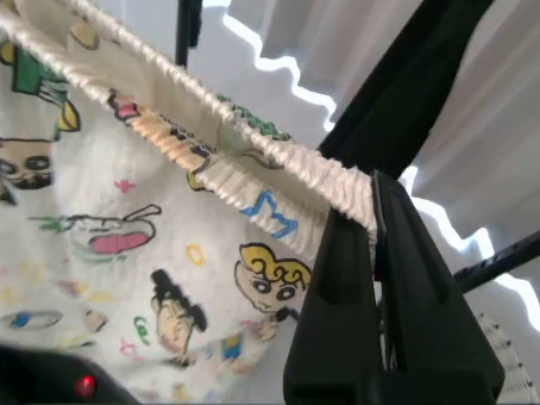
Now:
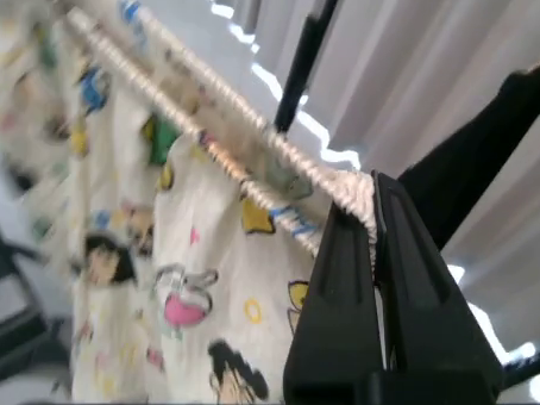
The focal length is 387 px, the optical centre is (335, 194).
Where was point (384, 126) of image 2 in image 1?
[319, 23]
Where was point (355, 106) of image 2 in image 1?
[283, 2]
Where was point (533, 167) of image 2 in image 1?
[482, 55]
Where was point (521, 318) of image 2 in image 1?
[474, 207]
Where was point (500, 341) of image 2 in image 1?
[456, 230]
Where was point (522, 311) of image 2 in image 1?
[475, 205]
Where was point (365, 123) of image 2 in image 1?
[298, 21]
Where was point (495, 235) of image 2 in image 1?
[446, 133]
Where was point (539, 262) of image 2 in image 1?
[490, 156]
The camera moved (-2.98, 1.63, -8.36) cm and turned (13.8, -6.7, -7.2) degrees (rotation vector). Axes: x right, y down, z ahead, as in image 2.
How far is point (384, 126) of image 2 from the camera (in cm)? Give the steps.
Match in image 1: (319, 23)
Lens distortion: small
Without the rotation = (319, 23) rotated by (-13.8, 6.7, 7.2) degrees = (378, 127)
Shift in x = 378 - 384 = -6 px, too small to triangulate
Depth ≈ 140.8 cm
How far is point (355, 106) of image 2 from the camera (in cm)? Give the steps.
Match in image 1: (283, 2)
Lens distortion: small
Without the rotation = (283, 2) rotated by (-13.8, 6.7, 7.2) degrees = (348, 106)
Shift in x = 348 - 355 = -7 px, too small to triangulate
Depth ≈ 146.5 cm
